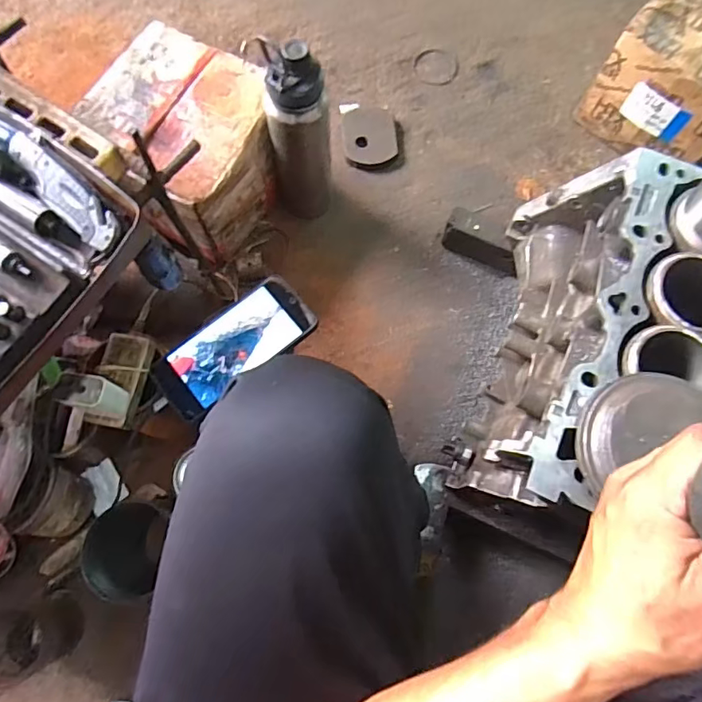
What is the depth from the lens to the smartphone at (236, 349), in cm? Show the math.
Edge pixels: (167, 400), (300, 298)
Real span across the line of sight ≈ 17.5 cm
Span in pixels = sqrt((300 - 167)^2 + (400 - 298)^2) = 168 px
Focal length ≈ 520 px
Depth = focal length * real span / span in pixels = 520 * 17.5 / 168 = 54.2 cm
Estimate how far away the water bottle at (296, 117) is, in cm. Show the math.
Edge pixels: (284, 42), (313, 219)
Real span across the line of sight ≈ 23.9 cm
Span in pixels = sqrt((313 - 284)^2 + (219 - 42)^2) = 179 px
Depth = focal length * real span / span in pixels = 520 * 23.9 / 179 = 69.4 cm
